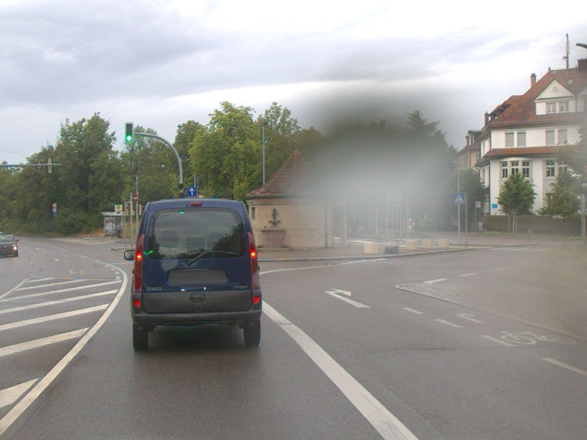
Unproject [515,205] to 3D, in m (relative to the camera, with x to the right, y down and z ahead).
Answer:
(21.38, -1.32, 74.81)

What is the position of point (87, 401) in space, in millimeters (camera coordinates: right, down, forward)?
(-1834, 1535, 6903)

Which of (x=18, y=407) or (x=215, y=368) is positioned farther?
(x=215, y=368)

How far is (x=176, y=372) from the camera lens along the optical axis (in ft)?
27.9

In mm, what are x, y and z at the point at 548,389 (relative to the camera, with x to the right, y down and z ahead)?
(2421, 1535, 7389)

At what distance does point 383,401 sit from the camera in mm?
6776

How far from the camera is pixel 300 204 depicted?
38.6 m

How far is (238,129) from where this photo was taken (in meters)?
71.8

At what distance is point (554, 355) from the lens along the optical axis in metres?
9.44

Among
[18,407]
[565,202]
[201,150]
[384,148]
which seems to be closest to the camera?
[18,407]

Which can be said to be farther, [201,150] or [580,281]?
[201,150]

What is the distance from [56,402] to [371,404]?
2.76 meters

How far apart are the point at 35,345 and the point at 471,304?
28.2 feet

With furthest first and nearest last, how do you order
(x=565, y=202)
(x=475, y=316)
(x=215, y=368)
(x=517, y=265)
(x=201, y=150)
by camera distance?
(x=565, y=202), (x=201, y=150), (x=517, y=265), (x=475, y=316), (x=215, y=368)

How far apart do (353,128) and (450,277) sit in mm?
42337

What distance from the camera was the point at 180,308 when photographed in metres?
8.90

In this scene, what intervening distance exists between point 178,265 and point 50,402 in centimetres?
246

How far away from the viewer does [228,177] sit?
255 feet

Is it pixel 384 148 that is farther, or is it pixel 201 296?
pixel 384 148

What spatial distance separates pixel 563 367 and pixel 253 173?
63040 millimetres

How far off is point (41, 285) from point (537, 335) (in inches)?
640

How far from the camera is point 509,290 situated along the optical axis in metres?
19.4

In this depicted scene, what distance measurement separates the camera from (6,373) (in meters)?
8.46
